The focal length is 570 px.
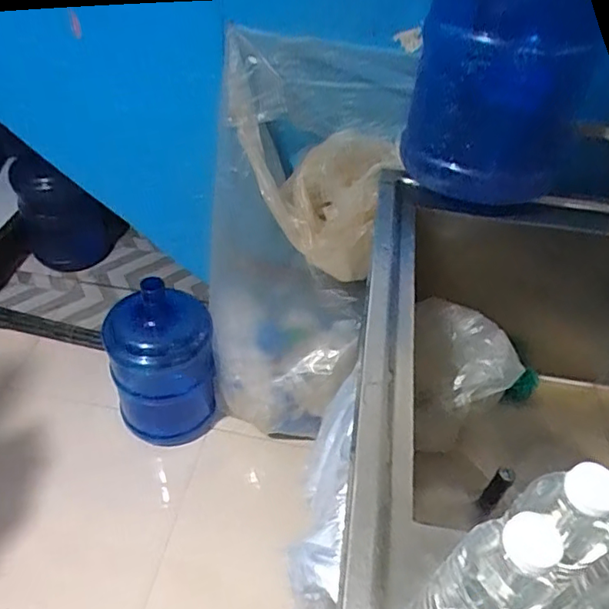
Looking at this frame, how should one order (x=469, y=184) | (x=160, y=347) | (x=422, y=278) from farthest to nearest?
1. (x=160, y=347)
2. (x=422, y=278)
3. (x=469, y=184)

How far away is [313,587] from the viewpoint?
780 mm

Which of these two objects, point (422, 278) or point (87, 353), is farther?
point (87, 353)

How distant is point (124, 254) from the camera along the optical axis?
215.4cm

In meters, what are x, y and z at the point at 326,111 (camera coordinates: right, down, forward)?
(0.043, -0.383, 1.129)

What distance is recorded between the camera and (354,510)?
0.53 metres

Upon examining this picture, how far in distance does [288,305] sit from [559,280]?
0.60 m

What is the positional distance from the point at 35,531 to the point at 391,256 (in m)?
1.39

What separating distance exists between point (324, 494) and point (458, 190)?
59.2 centimetres

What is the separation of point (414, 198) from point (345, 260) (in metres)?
0.31

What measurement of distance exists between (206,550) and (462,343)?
1.33 metres

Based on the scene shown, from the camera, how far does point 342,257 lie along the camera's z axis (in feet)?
3.94

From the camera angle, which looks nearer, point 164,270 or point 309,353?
point 309,353

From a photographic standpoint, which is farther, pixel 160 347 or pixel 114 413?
pixel 114 413

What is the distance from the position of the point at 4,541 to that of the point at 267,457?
0.79 m

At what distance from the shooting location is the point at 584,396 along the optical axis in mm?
1100

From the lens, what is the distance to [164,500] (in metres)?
1.70

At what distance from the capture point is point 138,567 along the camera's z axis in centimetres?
169.4

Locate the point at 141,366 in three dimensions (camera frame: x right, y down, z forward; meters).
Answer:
(-0.381, 0.145, 1.335)

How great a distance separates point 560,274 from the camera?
1061 mm

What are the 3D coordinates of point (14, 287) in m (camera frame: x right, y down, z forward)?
(-0.994, -0.059, 1.958)

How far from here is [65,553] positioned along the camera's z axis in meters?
1.65

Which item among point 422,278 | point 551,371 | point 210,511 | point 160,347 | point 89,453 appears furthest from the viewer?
point 210,511
